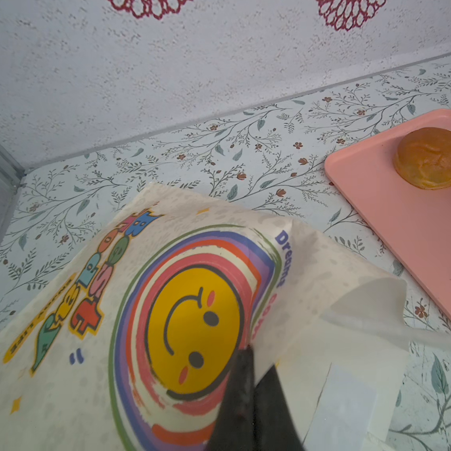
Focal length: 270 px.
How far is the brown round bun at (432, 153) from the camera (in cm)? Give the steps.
Physical size ≈ 8.6 cm
Opposite edges: (423, 189), (440, 128)
Apparent size = √((440 − 423)² + (189 − 128)²) = 63 px
Distance = focal length × physical size ÷ apparent size = 270 × 8.6 ÷ 63 = 36.9 cm
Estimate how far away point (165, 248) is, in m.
0.152
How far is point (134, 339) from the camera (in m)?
0.122
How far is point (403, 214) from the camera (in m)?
0.361
